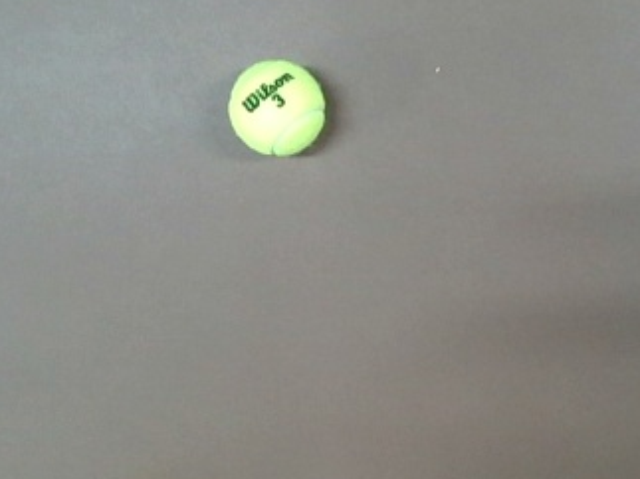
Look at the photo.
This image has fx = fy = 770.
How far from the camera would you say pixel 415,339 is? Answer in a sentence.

From the lens, pixel 415,339 is about 61.9cm away.

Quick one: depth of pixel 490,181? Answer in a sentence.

Pixel 490,181 appears at a camera distance of 59.6cm.

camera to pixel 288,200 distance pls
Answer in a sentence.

The z-distance from the camera to pixel 288,200 is 61.5cm.

